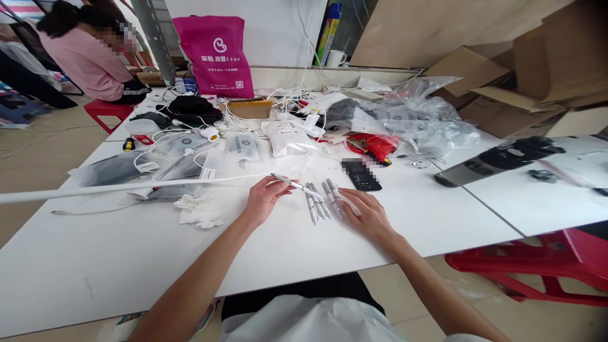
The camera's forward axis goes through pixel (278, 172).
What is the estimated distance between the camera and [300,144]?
20.44 inches

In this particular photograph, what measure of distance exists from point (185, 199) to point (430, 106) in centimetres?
99.6

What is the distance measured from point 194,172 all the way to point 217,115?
1.260 ft

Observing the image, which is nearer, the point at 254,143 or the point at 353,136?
the point at 254,143

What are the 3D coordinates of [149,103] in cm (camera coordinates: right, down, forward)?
(-64.5, -46.0, 74.5)

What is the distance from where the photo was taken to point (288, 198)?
424 mm

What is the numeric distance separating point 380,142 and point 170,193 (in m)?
0.711

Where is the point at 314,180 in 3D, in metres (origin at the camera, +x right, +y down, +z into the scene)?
(0.115, 0.032, 0.481)

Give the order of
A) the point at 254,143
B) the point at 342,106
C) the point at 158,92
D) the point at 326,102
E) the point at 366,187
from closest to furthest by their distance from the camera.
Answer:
the point at 366,187
the point at 254,143
the point at 342,106
the point at 326,102
the point at 158,92

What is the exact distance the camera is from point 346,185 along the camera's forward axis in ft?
1.589

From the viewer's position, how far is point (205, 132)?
1.770ft

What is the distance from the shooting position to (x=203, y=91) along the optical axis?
0.763 metres

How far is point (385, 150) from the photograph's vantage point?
515 mm

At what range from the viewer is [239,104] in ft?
2.078

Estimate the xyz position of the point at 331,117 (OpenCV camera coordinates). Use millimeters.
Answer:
(217, -305, 614)

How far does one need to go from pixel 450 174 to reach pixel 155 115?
45.76 inches

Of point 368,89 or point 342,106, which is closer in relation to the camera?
point 342,106

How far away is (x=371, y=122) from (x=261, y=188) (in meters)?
0.572

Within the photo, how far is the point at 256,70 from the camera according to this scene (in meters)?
0.833

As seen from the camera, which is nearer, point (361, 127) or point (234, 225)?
point (234, 225)

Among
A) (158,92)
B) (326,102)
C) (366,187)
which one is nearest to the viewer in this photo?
(366,187)

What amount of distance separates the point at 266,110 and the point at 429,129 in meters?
0.650

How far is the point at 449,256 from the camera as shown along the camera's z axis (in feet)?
3.906
